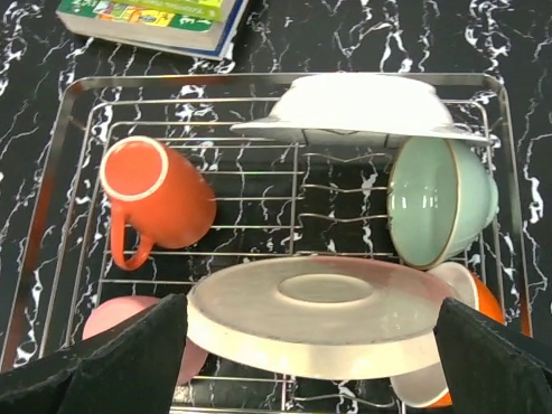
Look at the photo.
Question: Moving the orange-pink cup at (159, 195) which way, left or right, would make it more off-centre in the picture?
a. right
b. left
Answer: b. left

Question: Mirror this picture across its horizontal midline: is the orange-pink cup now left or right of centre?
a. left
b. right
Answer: a. left

